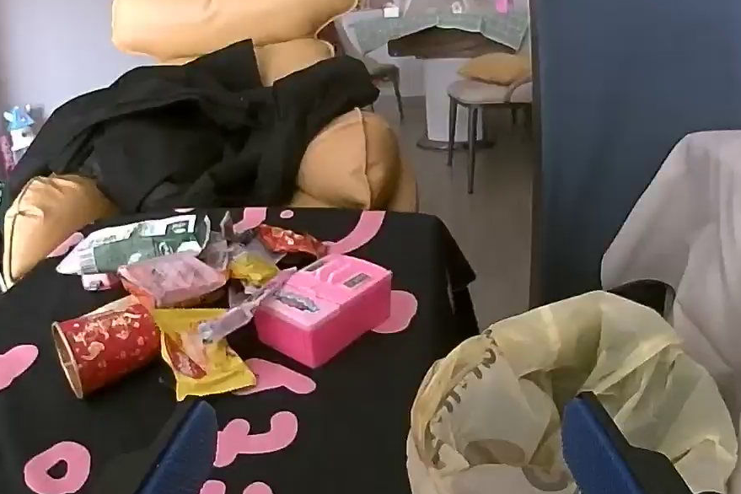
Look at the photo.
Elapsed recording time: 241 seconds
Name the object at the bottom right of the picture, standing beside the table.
a bin lined with a plastic bag
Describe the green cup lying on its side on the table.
The cup lying on its side is red with a light pattern, not green.
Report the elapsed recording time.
241 seconds
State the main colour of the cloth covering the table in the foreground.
black
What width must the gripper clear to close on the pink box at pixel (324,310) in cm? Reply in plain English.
8.2 cm
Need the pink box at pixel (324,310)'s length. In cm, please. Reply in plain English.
around 12.6 cm
